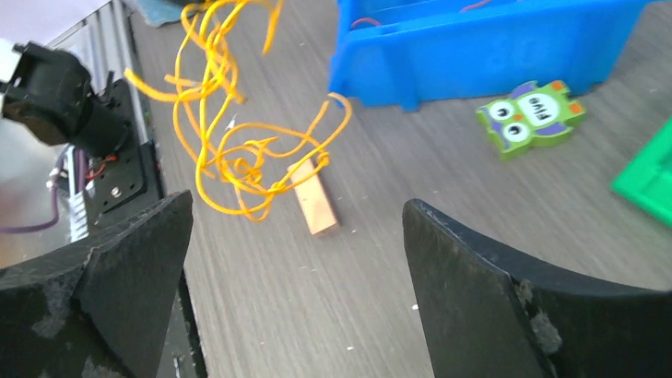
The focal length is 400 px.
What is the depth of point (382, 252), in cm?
33.8
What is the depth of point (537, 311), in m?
0.063
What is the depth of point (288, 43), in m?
0.485
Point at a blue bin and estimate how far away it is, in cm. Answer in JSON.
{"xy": [441, 53], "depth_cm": 31.0}
